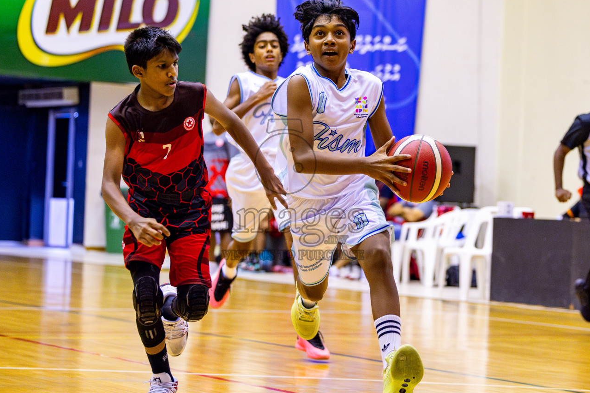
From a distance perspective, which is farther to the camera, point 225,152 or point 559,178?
point 225,152

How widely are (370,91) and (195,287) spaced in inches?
45.9

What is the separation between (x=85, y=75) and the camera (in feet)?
45.3

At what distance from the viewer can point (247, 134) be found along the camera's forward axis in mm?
3523

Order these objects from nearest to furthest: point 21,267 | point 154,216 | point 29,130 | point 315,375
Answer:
1. point 154,216
2. point 315,375
3. point 21,267
4. point 29,130

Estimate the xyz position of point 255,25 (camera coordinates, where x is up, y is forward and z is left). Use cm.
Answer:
(121, 576, 28)

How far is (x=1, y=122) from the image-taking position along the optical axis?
649 inches

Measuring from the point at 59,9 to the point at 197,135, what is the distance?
10952mm

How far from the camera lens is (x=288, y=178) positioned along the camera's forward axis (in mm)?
3788

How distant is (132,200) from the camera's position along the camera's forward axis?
3.36 metres

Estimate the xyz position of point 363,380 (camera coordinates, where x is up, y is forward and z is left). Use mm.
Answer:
(-919, 4083, -341)

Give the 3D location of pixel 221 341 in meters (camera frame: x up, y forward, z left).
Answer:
(-0.93, 5.25, 0.47)

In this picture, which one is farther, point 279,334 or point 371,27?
point 371,27

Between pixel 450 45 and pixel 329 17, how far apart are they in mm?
10573

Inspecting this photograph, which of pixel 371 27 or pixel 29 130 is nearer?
pixel 371 27

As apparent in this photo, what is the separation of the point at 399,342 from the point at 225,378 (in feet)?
3.92

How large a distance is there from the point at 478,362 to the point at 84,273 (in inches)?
264

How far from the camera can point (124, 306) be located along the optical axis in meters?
7.17

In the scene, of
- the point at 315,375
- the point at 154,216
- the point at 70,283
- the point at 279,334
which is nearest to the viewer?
the point at 154,216

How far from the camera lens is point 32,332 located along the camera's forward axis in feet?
17.1

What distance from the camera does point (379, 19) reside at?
1349cm

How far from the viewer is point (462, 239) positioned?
10.9 m

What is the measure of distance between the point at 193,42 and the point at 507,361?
1039 centimetres
